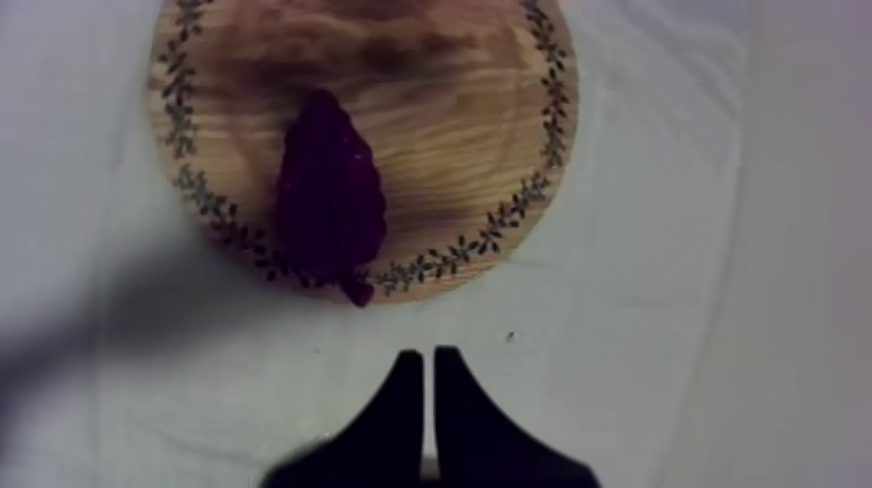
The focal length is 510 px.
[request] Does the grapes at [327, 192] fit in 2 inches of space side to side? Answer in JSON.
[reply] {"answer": false}
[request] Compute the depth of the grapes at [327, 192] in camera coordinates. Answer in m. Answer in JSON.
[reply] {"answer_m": 0.269}
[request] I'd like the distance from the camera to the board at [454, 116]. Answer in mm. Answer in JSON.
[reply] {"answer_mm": 334}
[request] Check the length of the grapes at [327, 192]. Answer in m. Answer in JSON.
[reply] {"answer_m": 0.101}
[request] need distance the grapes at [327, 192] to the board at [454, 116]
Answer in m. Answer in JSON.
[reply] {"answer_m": 0.112}
